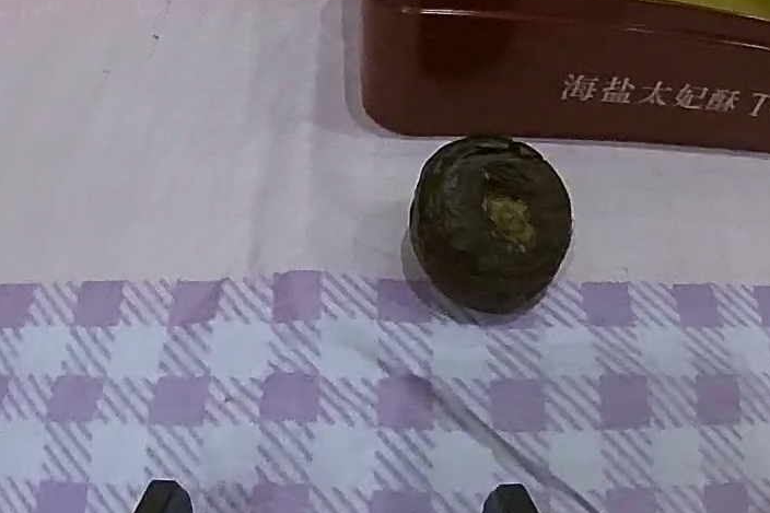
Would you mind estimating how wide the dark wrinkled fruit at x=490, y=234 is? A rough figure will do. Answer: Approximately 4 centimeters
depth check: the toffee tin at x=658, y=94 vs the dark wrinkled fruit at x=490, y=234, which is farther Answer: The toffee tin
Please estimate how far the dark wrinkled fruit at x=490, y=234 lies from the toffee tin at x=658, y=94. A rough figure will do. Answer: Approximately 8 centimeters
